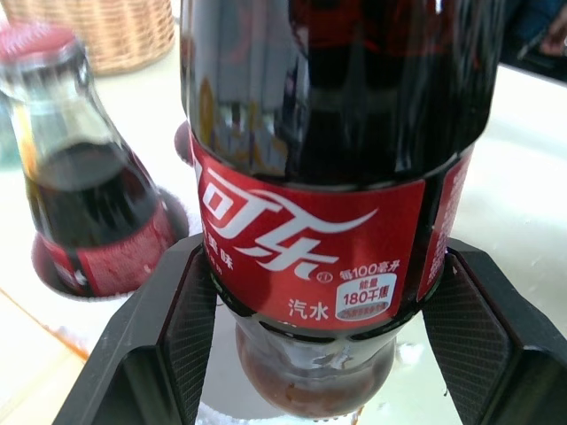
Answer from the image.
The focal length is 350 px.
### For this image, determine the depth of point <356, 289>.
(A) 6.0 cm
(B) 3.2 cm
A

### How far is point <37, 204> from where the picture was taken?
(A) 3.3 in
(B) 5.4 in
B

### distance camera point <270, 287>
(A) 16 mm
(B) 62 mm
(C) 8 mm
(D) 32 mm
B

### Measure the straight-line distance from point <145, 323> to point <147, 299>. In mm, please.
6 mm

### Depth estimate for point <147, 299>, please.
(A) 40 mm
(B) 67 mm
B

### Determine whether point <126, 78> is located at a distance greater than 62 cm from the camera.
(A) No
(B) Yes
A

